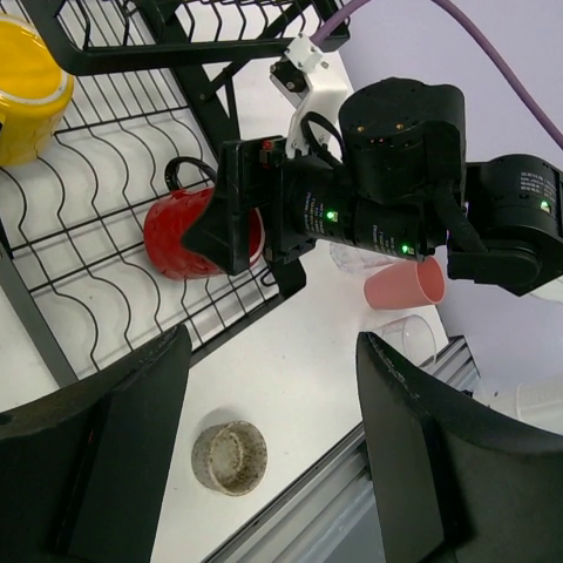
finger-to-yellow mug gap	30.7 cm
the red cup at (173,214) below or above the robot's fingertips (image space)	above
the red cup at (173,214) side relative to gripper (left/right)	left
